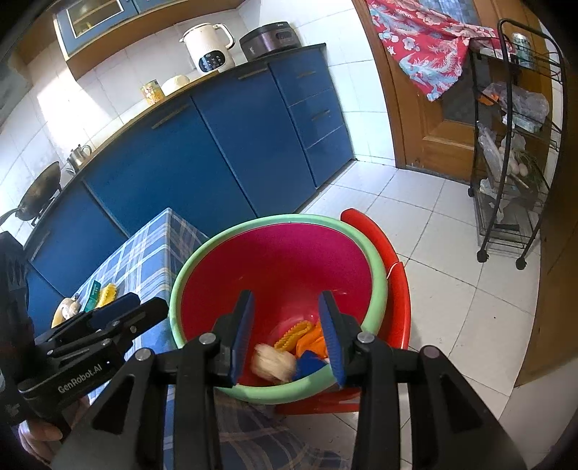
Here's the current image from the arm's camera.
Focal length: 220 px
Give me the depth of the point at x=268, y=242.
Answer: 33.8 cm.
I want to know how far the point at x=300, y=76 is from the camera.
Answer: 86.0 cm.
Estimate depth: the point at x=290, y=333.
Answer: 38.8 cm.
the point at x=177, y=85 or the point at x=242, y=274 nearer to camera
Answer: The point at x=242, y=274.
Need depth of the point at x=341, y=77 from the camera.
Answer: 94.9 cm.
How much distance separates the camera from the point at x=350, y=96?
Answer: 101.2 cm.
